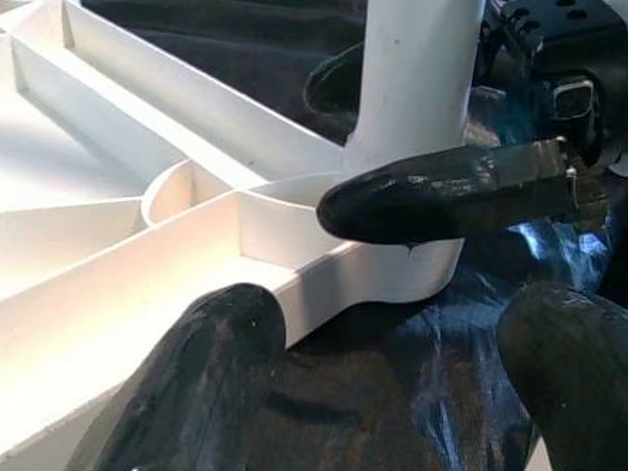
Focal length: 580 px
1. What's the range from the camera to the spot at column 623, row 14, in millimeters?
I'd say 160 mm.
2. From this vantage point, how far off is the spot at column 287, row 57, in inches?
Maybe 13.8 in.
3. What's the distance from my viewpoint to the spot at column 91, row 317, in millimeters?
The camera is 167 mm from the spot at column 91, row 317.
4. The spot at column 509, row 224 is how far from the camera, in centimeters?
Approximately 15.5 cm.
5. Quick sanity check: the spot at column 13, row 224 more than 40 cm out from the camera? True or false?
false
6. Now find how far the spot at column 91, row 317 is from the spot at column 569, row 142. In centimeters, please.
About 14.0 cm.
